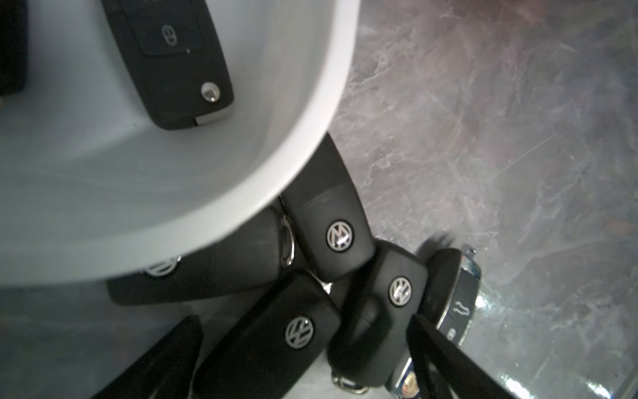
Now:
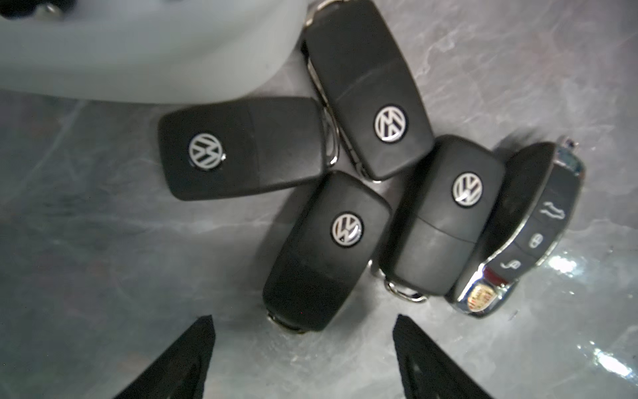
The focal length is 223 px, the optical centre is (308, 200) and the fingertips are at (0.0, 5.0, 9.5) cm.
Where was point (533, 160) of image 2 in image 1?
[447, 265]
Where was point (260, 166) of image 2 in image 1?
[215, 273]
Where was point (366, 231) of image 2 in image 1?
[316, 333]
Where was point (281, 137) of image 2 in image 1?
[240, 244]
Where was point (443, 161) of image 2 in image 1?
[381, 268]
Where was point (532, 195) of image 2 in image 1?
[447, 296]
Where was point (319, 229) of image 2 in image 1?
[272, 333]
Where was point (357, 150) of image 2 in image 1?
[311, 256]
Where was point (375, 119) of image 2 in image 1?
[327, 231]
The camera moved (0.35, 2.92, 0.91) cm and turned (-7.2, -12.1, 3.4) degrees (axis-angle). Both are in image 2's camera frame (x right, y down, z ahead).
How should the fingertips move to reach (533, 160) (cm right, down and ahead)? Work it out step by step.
Match in image 1: (447, 265)
Lens distortion: small, but non-square pixels can throw off triangulation
Depth ≈ 9.4 cm
Right of the camera = (x − centre x) × depth / focal length = (533 − 308) × 9.4 / 223 = 9.5 cm
Down from the camera = (y − centre y) × depth / focal length = (160 − 200) × 9.4 / 223 = -1.7 cm
From the fingertips = (right, down, depth) − fingertips = (9.5, -1.7, 9.4) − (0.0, 5.0, 9.5) = (9.5, -6.7, -0.1) cm
Would closing now pinch that exact spot? no
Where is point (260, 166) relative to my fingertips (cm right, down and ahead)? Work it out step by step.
Match in image 1: (215, 273)
Lens distortion: small, but non-square pixels can throw off triangulation
Depth ≈ 8.8 cm
Right of the camera = (x − centre x) × depth / focal length = (260 − 308) × 8.8 / 223 = -1.9 cm
Down from the camera = (y − centre y) × depth / focal length = (166 − 200) × 8.8 / 223 = -1.3 cm
From the fingertips = (right, down, depth) − fingertips = (-1.9, -1.3, 8.8) − (0.0, 5.0, 9.5) = (-1.9, -6.3, -0.7) cm
Would closing now pinch that exact spot? no
